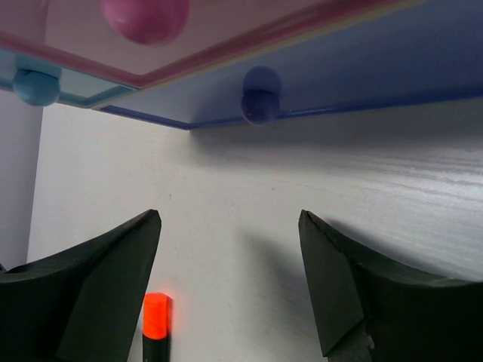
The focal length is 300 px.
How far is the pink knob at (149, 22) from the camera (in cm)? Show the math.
Real size ≈ 1.7 cm
Opposite edges: (109, 22), (185, 22)
Size in the image = 185 − 109 = 76 px
Depth = focal length × real size / size in the image = 300 × 1.7 / 76 = 6.7 cm
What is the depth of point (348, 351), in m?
0.09
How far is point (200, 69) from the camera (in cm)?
11.3
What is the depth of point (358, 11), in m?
0.07
